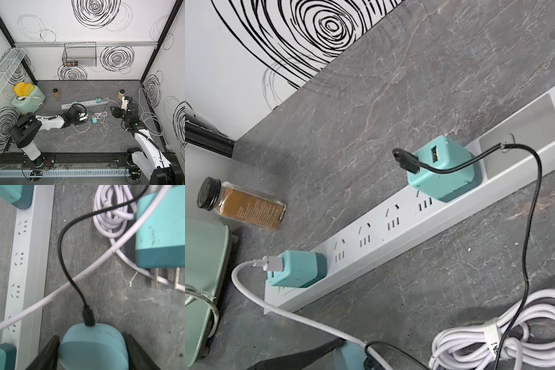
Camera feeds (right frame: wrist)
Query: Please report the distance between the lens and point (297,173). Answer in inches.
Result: 25.1 inches.
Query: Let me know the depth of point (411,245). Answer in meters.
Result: 0.379 meters.
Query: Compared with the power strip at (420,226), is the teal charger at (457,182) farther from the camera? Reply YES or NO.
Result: NO.
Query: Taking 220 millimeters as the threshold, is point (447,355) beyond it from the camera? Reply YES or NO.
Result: YES.
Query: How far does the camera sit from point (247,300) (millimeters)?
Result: 587 millimeters.
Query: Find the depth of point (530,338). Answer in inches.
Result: 9.8 inches.
